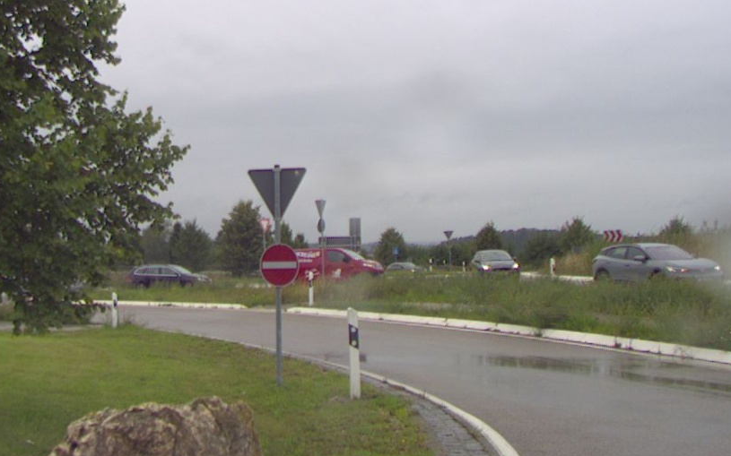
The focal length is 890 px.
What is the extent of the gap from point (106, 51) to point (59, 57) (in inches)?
25.3

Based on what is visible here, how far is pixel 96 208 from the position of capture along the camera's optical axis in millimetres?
8089

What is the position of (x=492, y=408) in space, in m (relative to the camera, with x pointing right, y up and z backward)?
(1.35, -1.93, -10.34)

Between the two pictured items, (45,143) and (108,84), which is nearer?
(45,143)

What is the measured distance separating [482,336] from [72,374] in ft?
32.0

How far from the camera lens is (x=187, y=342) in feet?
64.9

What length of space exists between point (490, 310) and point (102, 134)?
15.7 meters

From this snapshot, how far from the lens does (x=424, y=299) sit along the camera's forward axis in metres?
30.4

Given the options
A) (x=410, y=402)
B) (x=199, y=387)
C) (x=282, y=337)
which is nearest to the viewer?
(x=410, y=402)

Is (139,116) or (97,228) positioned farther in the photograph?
(139,116)

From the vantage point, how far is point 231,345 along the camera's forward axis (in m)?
18.8

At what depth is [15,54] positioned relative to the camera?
8.55m

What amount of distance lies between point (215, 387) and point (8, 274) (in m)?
4.97

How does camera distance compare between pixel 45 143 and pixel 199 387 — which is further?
pixel 199 387

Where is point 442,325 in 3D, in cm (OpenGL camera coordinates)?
(177, -229, -2245)

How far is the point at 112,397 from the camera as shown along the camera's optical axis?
403 inches

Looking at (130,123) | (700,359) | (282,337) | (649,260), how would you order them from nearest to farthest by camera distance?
(130,123) < (700,359) < (282,337) < (649,260)

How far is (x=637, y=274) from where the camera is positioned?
2636 centimetres

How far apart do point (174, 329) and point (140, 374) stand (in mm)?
11648

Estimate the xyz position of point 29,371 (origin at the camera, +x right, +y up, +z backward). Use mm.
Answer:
(-4827, -2007, -12181)

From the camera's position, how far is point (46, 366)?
13.1 m

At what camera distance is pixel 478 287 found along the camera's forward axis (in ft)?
94.5

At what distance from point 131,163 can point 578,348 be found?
1071 centimetres
